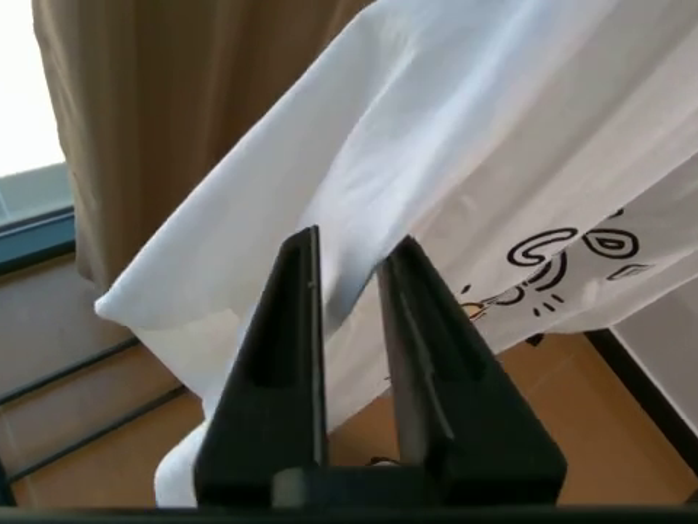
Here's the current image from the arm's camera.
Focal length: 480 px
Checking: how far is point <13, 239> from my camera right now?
113.6 centimeters
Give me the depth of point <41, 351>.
107.4 centimeters
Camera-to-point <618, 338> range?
167.9 centimeters
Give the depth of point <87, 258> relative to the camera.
101.6 centimeters
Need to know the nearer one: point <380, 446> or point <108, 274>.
point <108, 274>
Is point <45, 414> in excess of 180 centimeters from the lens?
nope
